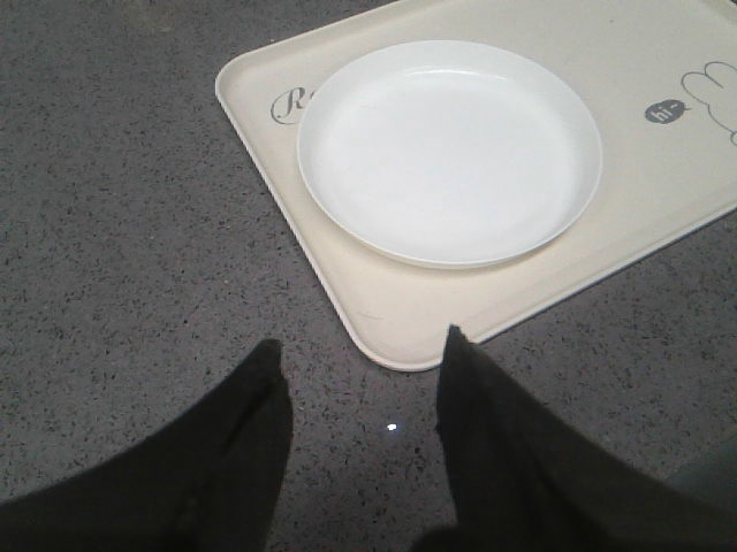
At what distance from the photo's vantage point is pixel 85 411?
278 millimetres

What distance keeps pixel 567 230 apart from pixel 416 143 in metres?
0.11

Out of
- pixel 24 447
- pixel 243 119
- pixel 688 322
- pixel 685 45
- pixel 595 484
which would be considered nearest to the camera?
pixel 595 484

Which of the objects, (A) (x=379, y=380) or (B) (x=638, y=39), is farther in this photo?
(B) (x=638, y=39)

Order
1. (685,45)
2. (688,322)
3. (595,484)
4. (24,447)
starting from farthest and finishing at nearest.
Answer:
(685,45)
(688,322)
(24,447)
(595,484)

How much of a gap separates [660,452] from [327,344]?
16.4 centimetres

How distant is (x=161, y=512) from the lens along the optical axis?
62 mm

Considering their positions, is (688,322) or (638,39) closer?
(688,322)

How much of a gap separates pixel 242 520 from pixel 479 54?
1.217ft

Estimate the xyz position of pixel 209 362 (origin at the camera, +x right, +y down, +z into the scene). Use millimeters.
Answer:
(-82, 58, 290)

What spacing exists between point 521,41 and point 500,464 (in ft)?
1.29

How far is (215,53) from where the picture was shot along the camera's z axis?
0.43m

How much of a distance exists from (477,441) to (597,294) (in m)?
0.23

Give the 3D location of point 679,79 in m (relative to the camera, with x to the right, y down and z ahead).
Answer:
(0.213, -0.117, 0.391)

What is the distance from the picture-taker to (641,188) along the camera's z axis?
1.121 feet

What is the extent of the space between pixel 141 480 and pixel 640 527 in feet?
0.19

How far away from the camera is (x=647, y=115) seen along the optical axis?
0.37 meters

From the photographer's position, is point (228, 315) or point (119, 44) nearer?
point (228, 315)

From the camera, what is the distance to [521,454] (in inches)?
3.12

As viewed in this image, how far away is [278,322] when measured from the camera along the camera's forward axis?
0.988ft

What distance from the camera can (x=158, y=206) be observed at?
34.7 centimetres

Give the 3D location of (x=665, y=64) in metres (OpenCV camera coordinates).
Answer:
(0.207, -0.130, 0.399)

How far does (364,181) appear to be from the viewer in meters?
0.35
